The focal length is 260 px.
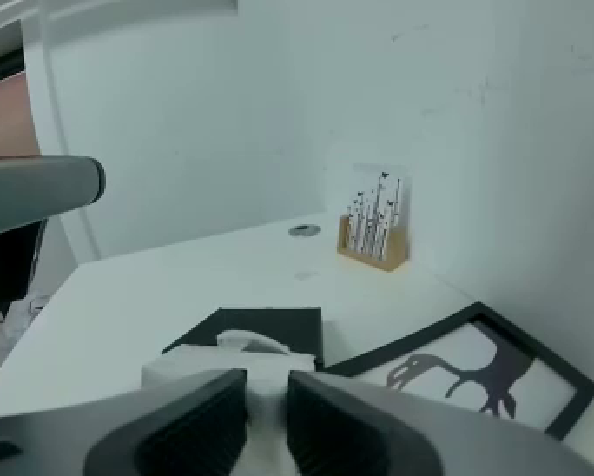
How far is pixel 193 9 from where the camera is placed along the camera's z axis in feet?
2.957

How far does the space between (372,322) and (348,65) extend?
412mm

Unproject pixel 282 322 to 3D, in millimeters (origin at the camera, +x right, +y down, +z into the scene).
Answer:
(-13, 79, 239)

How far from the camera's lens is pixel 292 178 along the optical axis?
813 millimetres

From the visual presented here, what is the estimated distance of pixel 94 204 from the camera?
3.278 ft

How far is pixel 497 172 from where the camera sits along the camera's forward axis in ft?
0.758

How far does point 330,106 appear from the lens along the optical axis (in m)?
0.502

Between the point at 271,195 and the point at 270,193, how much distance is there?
0.050ft

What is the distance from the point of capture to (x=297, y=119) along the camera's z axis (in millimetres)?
669

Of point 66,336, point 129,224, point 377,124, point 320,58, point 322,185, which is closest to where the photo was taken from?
point 66,336

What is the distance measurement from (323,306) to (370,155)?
26.4 centimetres

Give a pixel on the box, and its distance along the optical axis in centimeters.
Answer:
(271, 325), 23.5 centimeters

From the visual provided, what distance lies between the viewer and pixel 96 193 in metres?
0.106

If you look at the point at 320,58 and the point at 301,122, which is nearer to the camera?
the point at 320,58

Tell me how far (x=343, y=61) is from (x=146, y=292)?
20.33 inches

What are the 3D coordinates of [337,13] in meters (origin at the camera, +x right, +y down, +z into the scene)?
(0.081, -0.396, 0.382)

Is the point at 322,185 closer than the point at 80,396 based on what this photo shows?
No

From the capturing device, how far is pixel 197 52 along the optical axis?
3.202 feet
